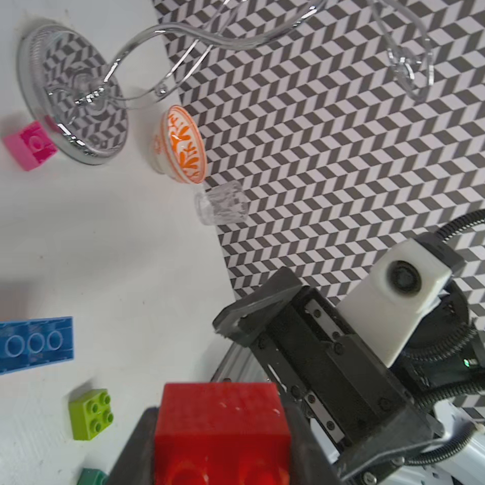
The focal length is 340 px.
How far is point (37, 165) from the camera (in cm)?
32.5
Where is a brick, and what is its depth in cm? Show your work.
Location: (219, 414)
Opposite edges: (155, 443), (290, 443)
Size in the image = 290 - 155 = 135 px
Real size ≈ 2.8 cm
Depth = focal length × real size / size in the image = 340 × 2.8 / 135 = 7.1 cm
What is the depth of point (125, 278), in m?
0.434
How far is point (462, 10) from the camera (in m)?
0.532
